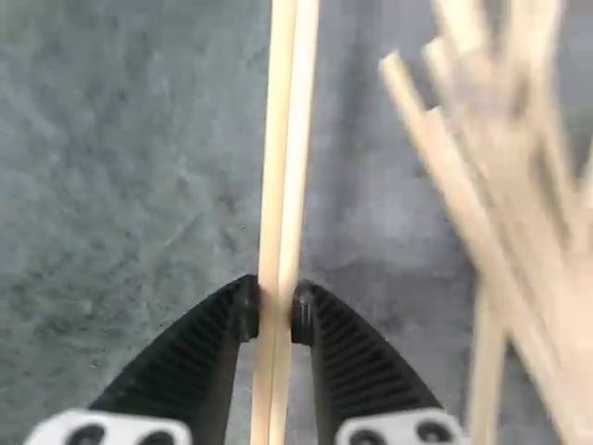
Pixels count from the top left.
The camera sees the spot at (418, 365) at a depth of 0.169 meters.
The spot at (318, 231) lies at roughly 0.155 meters from the camera.
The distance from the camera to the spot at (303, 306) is 0.119 meters.
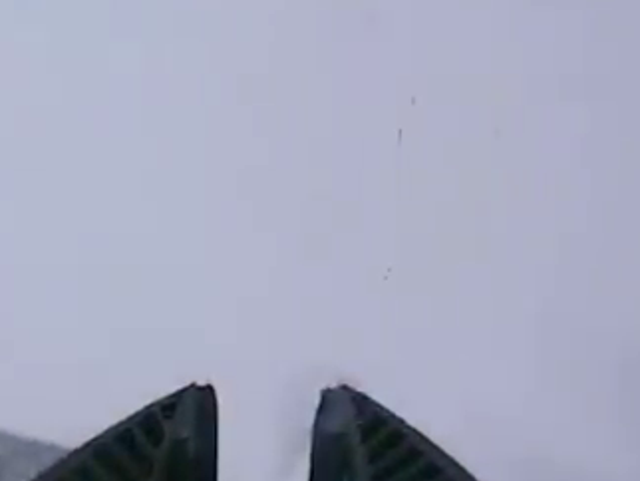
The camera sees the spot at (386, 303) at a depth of 0.332 meters.
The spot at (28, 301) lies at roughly 0.401 meters from the camera.
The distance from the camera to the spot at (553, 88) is 0.271 meters.
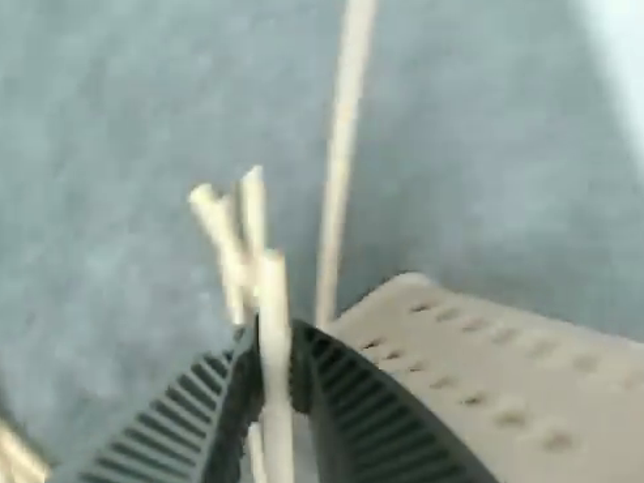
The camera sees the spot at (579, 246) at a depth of 0.346 meters.
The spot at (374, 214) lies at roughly 0.280 meters from the camera.
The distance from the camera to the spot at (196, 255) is 0.242 meters.
